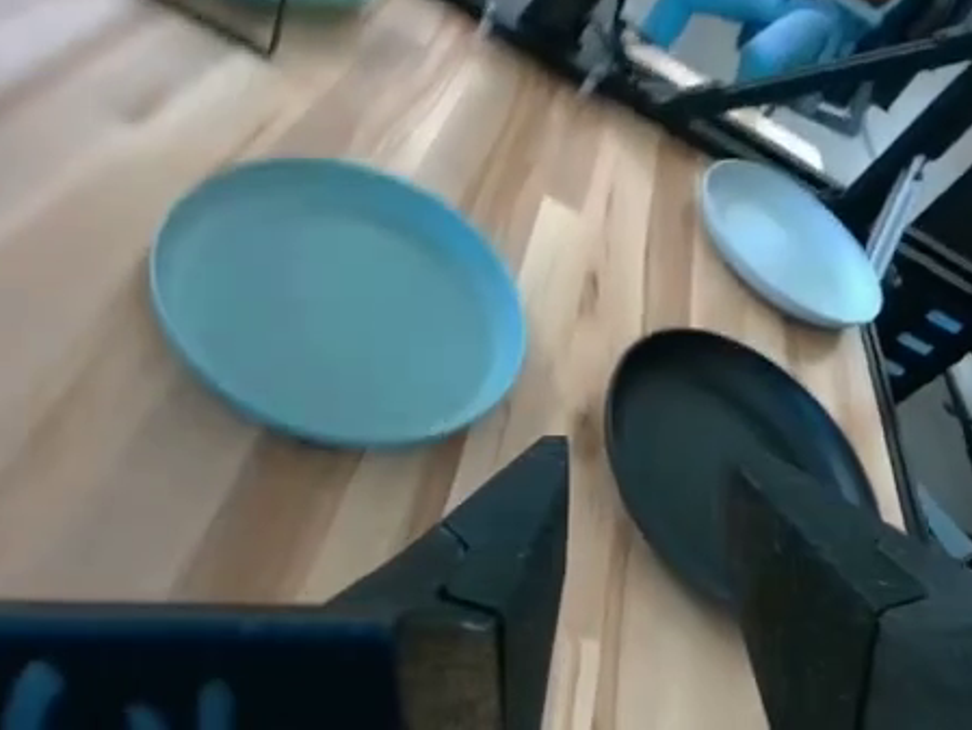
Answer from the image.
I'm wondering whether the pale blue-green plate at 334,293 is less wide than 40 cm. Yes or no?
Yes
how far away is the black plate at 708,408 from the camera in this shot
46.1 cm
Judging from the image, how far is the pale blue-green plate at 334,293 from the black plate at 708,408?
24.2 cm
